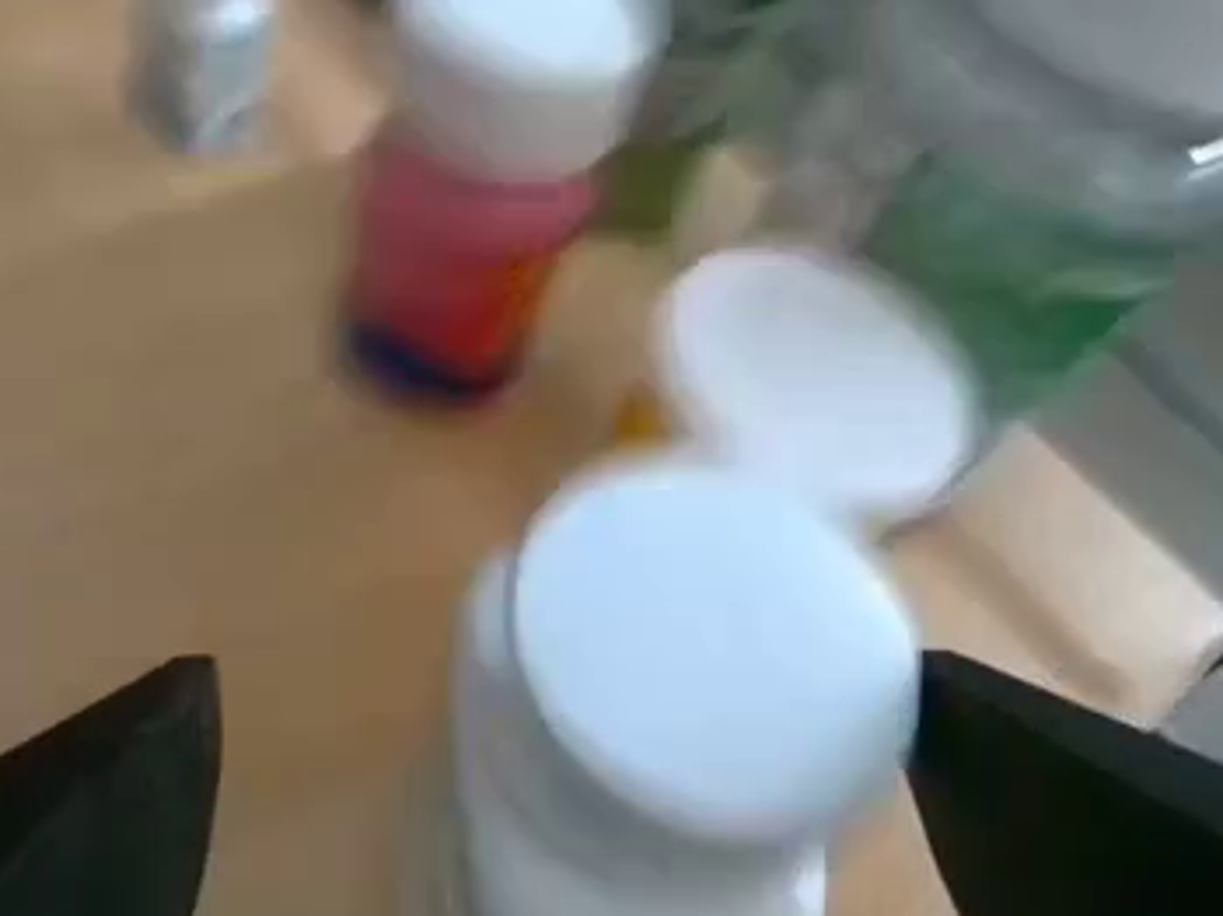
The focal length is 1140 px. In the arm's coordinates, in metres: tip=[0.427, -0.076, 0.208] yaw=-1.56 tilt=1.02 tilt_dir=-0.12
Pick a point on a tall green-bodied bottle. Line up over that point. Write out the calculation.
Tall green-bodied bottle: pixel (1081, 117)
Going straight down, the gripper lands at: (585, 700)
Error right in the image ≈ 0.070 m
Error up in the image ≈ 0.085 m
Image right, in the arm's axes = (cos(yaw), sin(yaw)) = (cos(-1.56), sin(-1.56)) = (0.011, -1.000)
Image up, in the arm's axes = (-sin(yaw), cos(yaw)) = (1.000, 0.011)
Move = error right × image right + error up × image up = 0.070 × (0.011, -1.000) + 0.085 × (1.000, 0.011) = (0.086, -0.069) m
Target = tip + move = (0.427, -0.076) + (0.086, -0.069) = (0.513, -0.145) m
Length of the move = √(0.086² + (-0.069)²) = 0.110 m
Lined up to begin with (within 0.02 m)? 0.110 ≥ 0.02, so no
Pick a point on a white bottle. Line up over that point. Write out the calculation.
White bottle: pixel (676, 732)
Going straight down, the gripper lands at: (585, 700)
Error right in the image ≈ 0.004 m
Error up in the image ≈ -0.008 m
Image right, in the arm's axes = (cos(yaw), sin(yaw)) = (cos(-1.56), sin(-1.56)) = (0.011, -1.000)
Image up, in the arm's axes = (-sin(yaw), cos(yaw)) = (1.000, 0.011)
Move = error right × image right + error up × image up = 0.004 × (0.011, -1.000) + (-0.008) × (1.000, 0.011) = (-0.008, -0.004) m
Target = tip + move = (0.427, -0.076) + (-0.008, -0.004) = (0.419, -0.080) m
Length of the move = √((-0.008)² + (-0.004)²) = 0.009 m
Lined up to begin with (within 0.02 m)? 0.009 < 0.02, so yes
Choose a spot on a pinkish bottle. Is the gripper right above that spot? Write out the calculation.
Pinkish bottle: pixel (490, 173)
Going straight down, the gripper lands at: (585, 700)
Error right in the image ≈ -0.007 m
Error up in the image ≈ 0.092 m
Image right, in the arm's axes = (cos(yaw), sin(yaw)) = (cos(-1.56), sin(-1.56)) = (0.011, -1.000)
Image up, in the arm's axes = (-sin(yaw), cos(yaw)) = (1.000, 0.011)
Move = error right × image right + error up × image up = -0.007 × (0.011, -1.000) + 0.092 × (1.000, 0.011) = (0.092, 0.008) m
Target = tip + move = (0.427, -0.076) + (0.092, 0.008) = (0.519, -0.068) m
Length of the move = √(0.092² + 0.008²) = 0.092 m
Lined up (within 0.02 m)? 0.092 ≥ 0.02, so no
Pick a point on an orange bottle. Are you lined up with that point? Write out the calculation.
Orange bottle: pixel (815, 393)
Going straight down, the gripper lands at: (585, 700)
Error right in the image ≈ 0.037 m
Error up in the image ≈ 0.052 m
Image right, in the arm's axes = (cos(yaw), sin(yaw)) = (cos(-1.56), sin(-1.56)) = (0.011, -1.000)
Image up, in the arm's axes = (-sin(yaw), cos(yaw)) = (1.000, 0.011)
Move = error right × image right + error up × image up = 0.037 × (0.011, -1.000) + 0.052 × (1.000, 0.011) = (0.052, -0.036) m
Target = tip + move = (0.427, -0.076) + (0.052, -0.036) = (0.479, -0.112) m
Length of the move = √(0.052² + (-0.036)²) = 0.063 m
Lined up (within 0.02 m)? 0.063 ≥ 0.02, so no
